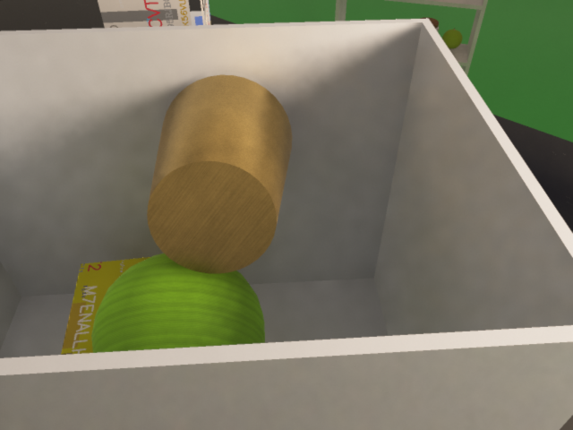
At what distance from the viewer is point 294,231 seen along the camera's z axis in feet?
1.216

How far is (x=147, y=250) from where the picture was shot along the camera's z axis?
1.229 ft

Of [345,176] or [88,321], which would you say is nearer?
[88,321]

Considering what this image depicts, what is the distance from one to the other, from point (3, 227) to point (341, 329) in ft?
0.844

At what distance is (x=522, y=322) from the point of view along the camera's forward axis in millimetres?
175

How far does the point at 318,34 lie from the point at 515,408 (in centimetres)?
20.2

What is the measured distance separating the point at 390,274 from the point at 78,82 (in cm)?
24.0

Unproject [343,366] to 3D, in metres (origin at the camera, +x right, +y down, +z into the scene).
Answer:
(0.014, 0.039, 0.125)

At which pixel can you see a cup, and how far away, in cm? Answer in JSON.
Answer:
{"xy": [219, 175], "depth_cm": 19.8}

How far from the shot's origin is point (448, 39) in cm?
191.6

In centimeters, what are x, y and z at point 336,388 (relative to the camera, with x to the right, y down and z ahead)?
(1.3, 4.7, 13.3)

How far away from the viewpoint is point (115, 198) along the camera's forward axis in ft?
1.106

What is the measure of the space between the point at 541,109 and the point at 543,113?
28 millimetres

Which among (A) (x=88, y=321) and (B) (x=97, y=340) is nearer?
(B) (x=97, y=340)

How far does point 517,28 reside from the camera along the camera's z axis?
8.666 feet

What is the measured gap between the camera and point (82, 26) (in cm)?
79.3

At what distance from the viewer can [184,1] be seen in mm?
329

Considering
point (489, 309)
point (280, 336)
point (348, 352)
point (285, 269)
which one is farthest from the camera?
point (285, 269)
